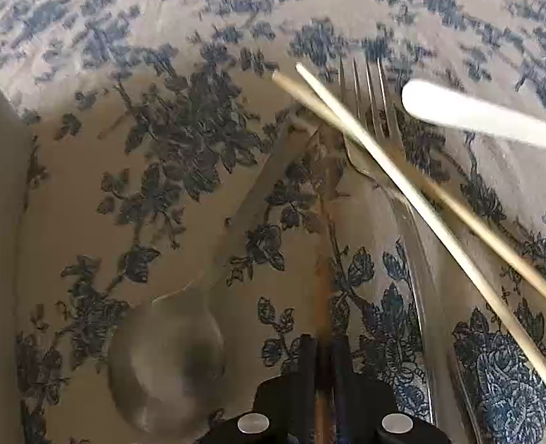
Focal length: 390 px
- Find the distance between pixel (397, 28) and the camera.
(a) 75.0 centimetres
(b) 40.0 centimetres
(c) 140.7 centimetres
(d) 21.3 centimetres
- (d) 21.3 centimetres
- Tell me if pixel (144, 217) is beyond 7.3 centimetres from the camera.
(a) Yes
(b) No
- (a) Yes
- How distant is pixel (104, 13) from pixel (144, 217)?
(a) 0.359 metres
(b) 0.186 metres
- (b) 0.186 metres
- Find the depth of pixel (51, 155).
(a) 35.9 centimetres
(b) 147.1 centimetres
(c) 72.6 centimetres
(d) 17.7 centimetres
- (d) 17.7 centimetres
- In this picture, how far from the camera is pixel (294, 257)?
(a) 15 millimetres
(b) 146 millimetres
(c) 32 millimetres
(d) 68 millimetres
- (b) 146 millimetres
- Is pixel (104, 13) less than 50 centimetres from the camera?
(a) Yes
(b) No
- (a) Yes
